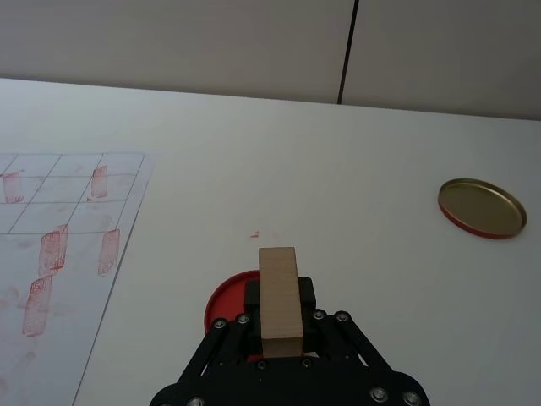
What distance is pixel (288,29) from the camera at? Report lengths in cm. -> 35.1 cm
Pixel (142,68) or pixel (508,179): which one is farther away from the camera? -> pixel (142,68)
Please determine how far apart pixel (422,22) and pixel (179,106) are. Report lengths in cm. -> 27.0 cm
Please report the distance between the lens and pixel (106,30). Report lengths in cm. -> 36.9 cm
